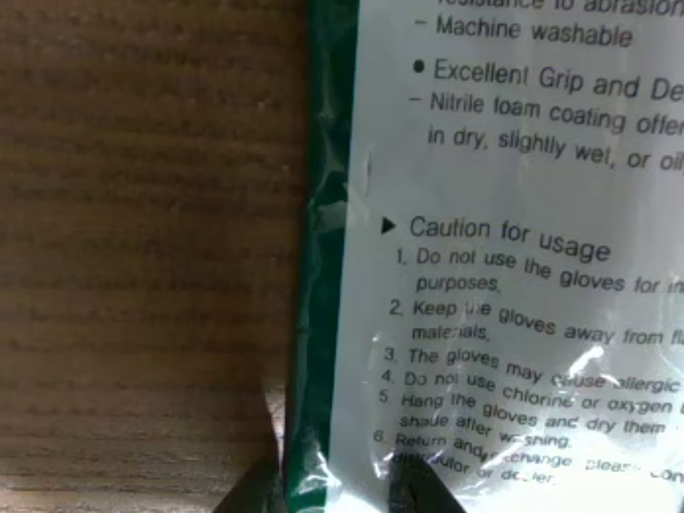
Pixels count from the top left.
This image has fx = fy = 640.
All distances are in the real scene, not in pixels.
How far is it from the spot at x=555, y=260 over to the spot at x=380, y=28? 36 millimeters
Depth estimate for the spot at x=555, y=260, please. 82 millimeters
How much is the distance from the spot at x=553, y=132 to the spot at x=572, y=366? 31 millimeters
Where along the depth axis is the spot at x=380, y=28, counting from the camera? 74 millimeters
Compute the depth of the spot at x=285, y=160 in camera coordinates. 81 millimeters
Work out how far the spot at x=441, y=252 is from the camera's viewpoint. 82 millimeters
